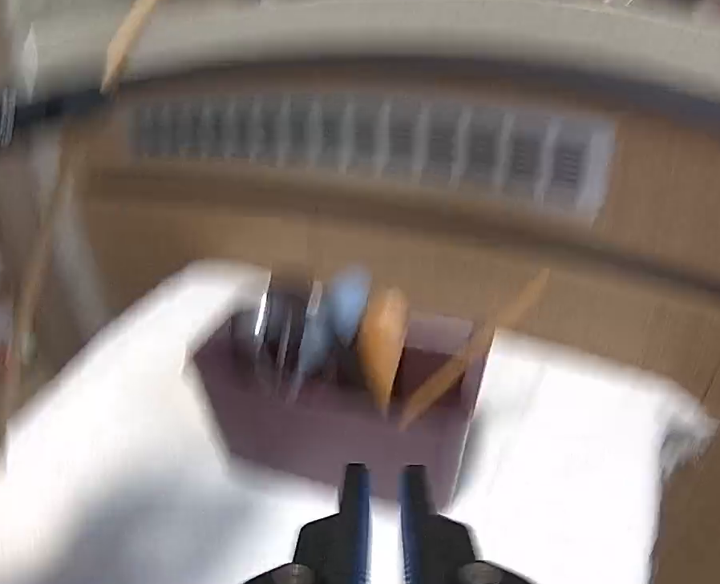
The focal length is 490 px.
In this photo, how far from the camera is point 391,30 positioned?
36.9 cm

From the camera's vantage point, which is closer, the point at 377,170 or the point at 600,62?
the point at 600,62

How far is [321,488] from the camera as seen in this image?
328 millimetres

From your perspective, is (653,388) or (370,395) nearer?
(370,395)

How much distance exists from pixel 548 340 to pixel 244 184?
0.374 m

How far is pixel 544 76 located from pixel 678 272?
0.203 meters

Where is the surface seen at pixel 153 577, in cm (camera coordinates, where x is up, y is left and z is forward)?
(-18.9, 14.4, 27.3)

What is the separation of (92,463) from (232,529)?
0.150 meters

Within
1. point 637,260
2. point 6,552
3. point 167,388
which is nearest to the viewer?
point 6,552

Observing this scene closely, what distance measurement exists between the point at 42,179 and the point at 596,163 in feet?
2.578

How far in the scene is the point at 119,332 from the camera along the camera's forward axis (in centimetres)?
51.5

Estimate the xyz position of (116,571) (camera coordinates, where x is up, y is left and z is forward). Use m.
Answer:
(-0.189, 0.174, 0.274)

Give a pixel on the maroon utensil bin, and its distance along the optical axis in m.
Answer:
(305,441), 0.302 m

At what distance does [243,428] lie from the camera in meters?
0.321

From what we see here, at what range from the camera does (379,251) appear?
1.684 ft

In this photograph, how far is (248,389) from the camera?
0.294 metres

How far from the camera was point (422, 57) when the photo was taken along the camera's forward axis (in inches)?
15.46

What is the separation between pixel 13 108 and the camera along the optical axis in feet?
0.365
